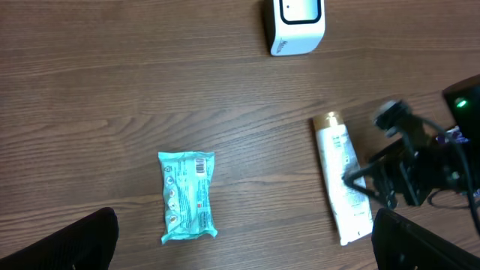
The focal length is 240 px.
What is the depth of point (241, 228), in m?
0.382
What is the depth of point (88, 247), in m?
0.080
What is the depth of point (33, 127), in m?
0.356
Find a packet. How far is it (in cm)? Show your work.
Position in the image: (187, 166)
Opposite edges: (186, 152), (189, 238)
Span in the image = sqrt((189 - 186)^2 + (238 - 152)^2) = 86 px
Real span ≈ 12.7 cm
Distance = focal length * real span / span in the image = 240 * 12.7 / 86 = 35.4 cm
